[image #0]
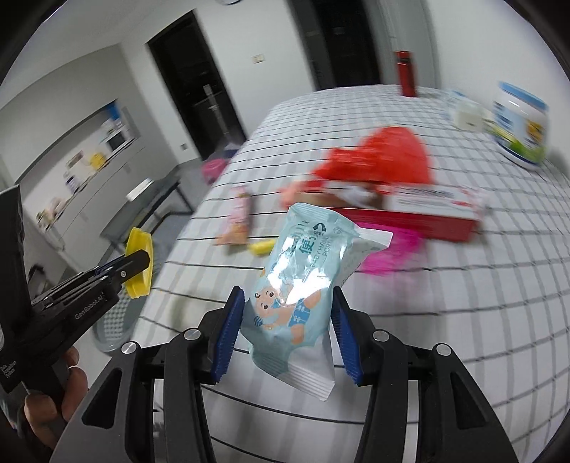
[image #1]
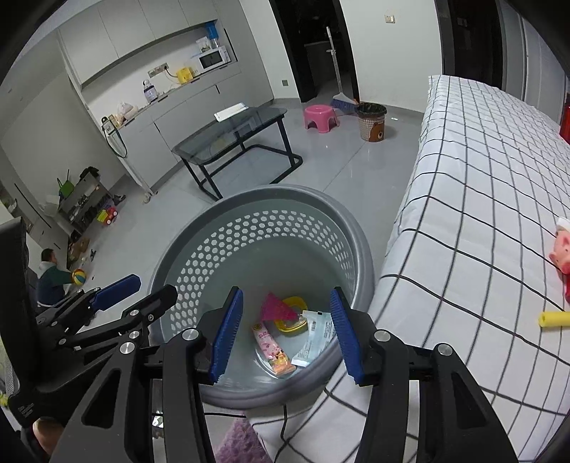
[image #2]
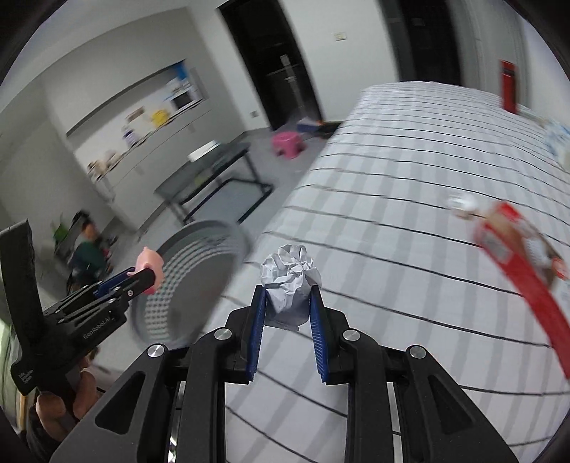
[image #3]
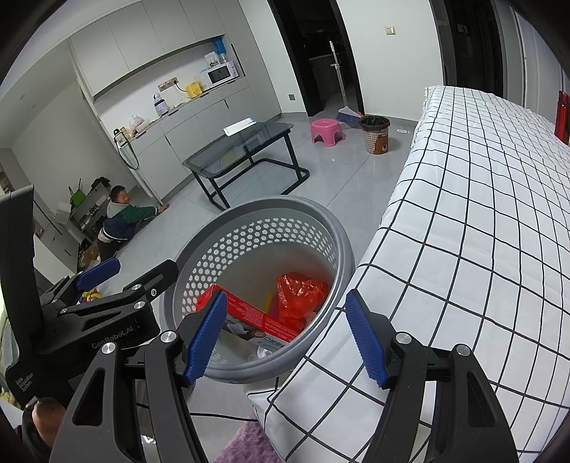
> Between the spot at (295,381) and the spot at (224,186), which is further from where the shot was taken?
spot at (224,186)
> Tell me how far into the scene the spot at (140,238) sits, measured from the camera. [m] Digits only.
1.881
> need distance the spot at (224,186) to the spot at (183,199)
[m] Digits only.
0.512
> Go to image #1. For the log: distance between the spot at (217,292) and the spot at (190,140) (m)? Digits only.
1.450
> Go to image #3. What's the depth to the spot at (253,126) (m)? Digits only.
1.553
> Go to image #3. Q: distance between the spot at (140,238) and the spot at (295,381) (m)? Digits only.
2.302
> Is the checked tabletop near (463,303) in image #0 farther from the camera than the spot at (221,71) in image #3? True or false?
False.
